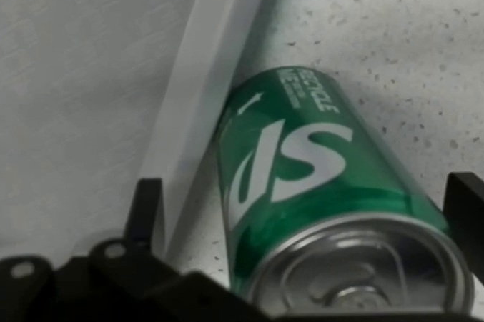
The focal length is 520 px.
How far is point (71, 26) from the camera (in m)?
0.19
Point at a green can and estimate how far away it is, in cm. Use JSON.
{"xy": [342, 248], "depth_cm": 12.1}
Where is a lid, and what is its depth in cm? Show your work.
Location: (370, 262)
Edge pixels: (260, 265), (464, 261)
Size in pixels = √((464 − 260)² + (265 − 261)²) = 204 px
Real size ≈ 5.0 cm
Distance = focal length × real size ÷ size in pixels = 520 × 5.0 ÷ 204 = 12.7 cm
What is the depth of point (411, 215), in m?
0.12
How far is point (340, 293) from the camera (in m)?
0.13
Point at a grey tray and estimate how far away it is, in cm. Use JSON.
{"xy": [24, 23], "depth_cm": 19.0}
